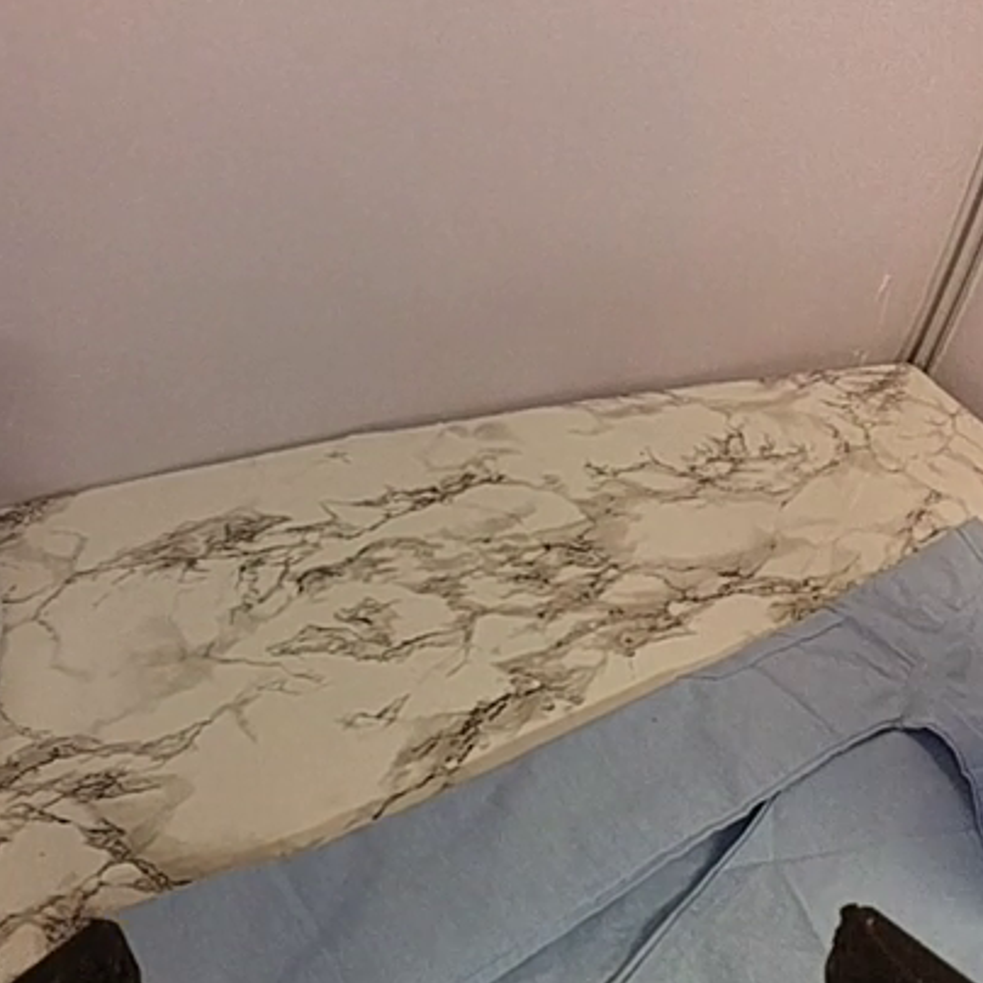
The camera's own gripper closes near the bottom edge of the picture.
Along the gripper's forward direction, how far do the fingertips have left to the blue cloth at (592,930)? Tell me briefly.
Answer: 15.4 centimeters forward.
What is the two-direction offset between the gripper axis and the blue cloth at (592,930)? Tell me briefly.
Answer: Go 4.7 centimeters to the right and 18.5 centimeters down.
